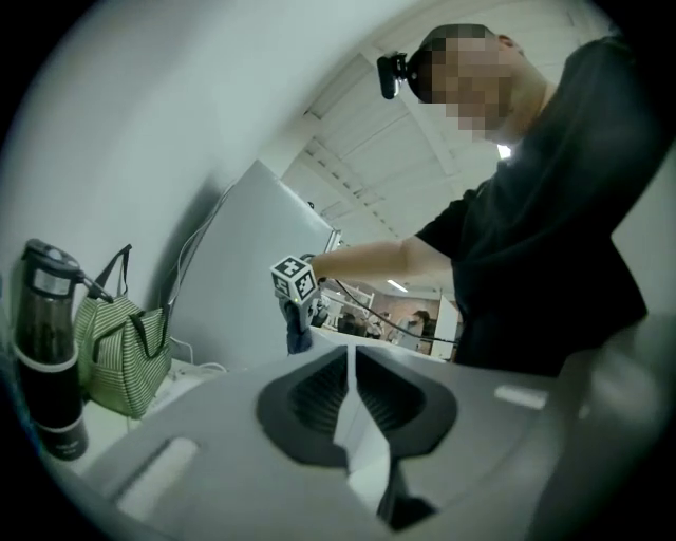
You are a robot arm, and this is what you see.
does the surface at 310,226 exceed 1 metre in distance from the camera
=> No
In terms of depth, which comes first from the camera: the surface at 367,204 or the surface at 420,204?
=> surface at 420,204
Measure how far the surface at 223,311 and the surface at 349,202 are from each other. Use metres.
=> 2.32
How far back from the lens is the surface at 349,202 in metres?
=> 2.39
